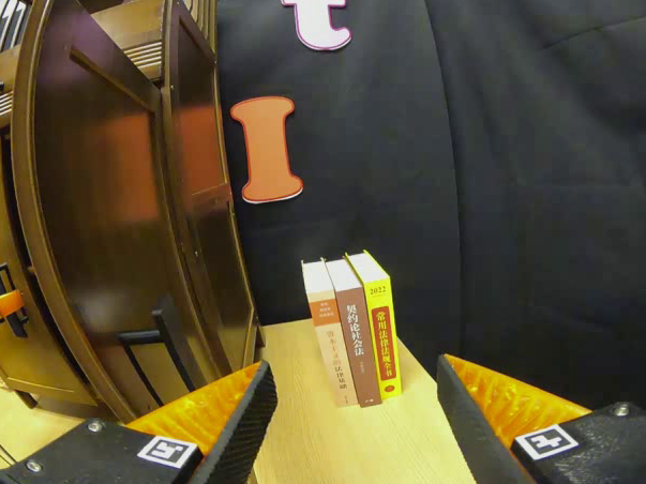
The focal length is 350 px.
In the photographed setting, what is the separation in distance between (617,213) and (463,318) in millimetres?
690

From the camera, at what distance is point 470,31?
770mm

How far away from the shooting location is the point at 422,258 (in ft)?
3.391

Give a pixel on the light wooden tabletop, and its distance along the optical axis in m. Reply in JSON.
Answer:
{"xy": [347, 462], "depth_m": 0.426}

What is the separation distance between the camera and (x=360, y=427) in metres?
0.505

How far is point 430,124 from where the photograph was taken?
94.8cm

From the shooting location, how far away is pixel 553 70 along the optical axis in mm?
564

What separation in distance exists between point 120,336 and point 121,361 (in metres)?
0.016

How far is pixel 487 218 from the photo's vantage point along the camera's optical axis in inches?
36.16

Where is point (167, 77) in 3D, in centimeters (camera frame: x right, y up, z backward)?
(-19.4, 21.7, -34.1)

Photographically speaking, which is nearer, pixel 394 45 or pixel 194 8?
pixel 194 8

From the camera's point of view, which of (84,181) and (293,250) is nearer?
(84,181)

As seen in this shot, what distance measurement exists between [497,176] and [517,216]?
144 mm

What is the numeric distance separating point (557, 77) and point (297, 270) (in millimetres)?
906

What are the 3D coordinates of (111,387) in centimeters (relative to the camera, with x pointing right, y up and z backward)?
(-10.1, -8.1, -12.8)

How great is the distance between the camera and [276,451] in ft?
1.530

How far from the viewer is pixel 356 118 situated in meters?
0.924

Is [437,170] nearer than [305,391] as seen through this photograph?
No
